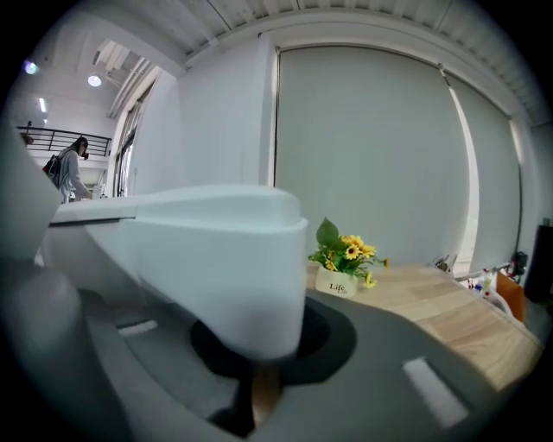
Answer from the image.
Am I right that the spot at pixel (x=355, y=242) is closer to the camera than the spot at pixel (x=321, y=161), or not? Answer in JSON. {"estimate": true}
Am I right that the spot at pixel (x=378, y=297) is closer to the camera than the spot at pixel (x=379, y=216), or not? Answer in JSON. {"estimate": true}
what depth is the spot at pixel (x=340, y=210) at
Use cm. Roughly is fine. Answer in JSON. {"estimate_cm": 75}
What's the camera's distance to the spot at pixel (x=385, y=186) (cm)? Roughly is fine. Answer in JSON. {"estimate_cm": 66}
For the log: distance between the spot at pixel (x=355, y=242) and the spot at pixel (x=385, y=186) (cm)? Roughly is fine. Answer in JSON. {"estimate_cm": 62}
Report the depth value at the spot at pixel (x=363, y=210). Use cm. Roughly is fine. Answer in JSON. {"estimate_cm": 71}
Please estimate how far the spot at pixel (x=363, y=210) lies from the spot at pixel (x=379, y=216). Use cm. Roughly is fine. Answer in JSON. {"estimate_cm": 12}
